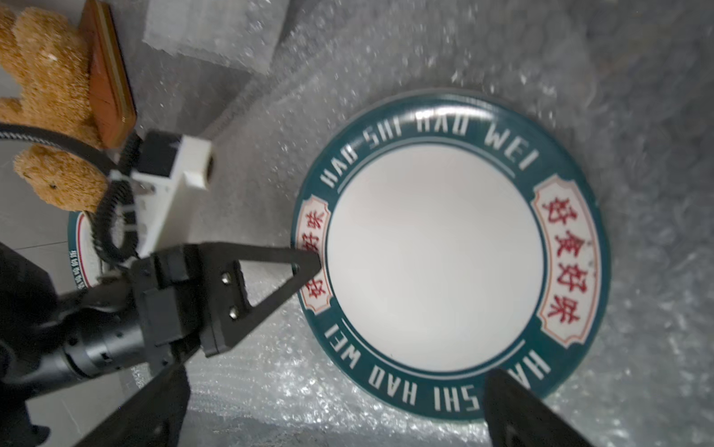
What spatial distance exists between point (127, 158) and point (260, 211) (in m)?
0.12

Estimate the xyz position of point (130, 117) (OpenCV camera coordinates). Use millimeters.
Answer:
(-332, -146, 420)

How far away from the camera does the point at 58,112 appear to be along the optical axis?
0.44 meters

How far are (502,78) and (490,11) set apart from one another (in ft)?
0.12

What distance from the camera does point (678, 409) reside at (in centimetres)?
15.3

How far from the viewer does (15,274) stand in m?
0.15

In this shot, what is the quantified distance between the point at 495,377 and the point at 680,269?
120mm

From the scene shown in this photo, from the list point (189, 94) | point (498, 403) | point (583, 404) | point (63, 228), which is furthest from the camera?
point (63, 228)

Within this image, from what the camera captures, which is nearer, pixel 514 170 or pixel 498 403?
pixel 498 403

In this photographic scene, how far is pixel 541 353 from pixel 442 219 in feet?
0.28

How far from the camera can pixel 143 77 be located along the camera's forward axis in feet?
1.33

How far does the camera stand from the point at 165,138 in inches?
7.56

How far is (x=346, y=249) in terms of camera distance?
0.23m

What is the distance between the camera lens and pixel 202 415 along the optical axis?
0.43 m

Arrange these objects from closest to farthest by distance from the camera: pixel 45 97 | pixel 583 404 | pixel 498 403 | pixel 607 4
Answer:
1. pixel 498 403
2. pixel 607 4
3. pixel 583 404
4. pixel 45 97

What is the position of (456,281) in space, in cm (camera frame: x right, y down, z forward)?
(6.1, 3.3, 19.3)

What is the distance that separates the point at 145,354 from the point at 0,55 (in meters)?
0.55

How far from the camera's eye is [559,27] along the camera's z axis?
0.15 meters

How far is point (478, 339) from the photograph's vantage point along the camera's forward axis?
19.2cm

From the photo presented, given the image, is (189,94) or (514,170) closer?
(514,170)

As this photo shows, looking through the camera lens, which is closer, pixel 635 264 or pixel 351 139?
pixel 635 264

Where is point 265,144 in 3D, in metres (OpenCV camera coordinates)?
(-0.089, -0.072, 0.282)
